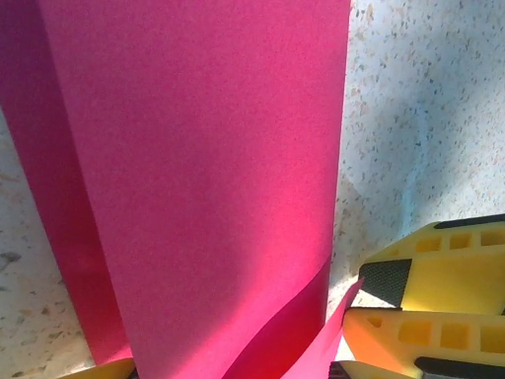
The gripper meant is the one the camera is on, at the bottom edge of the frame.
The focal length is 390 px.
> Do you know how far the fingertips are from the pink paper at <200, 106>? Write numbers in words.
six centimetres
